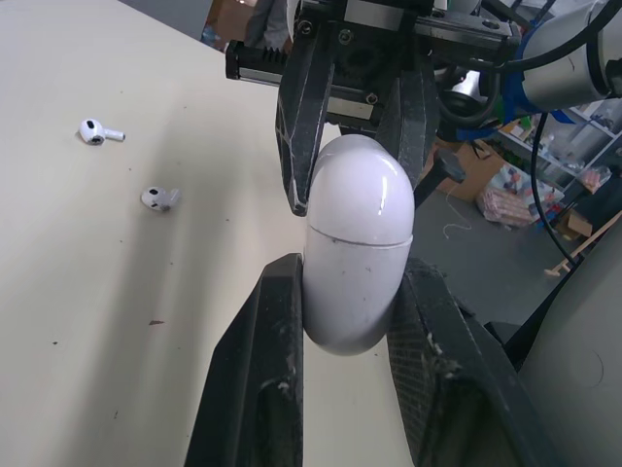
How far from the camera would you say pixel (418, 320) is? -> About 0.065 meters
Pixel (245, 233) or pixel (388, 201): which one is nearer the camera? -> Pixel (388, 201)
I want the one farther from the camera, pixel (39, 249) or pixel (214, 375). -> Pixel (39, 249)
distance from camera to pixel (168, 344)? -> About 0.187 meters
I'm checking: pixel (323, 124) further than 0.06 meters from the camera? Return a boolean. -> True
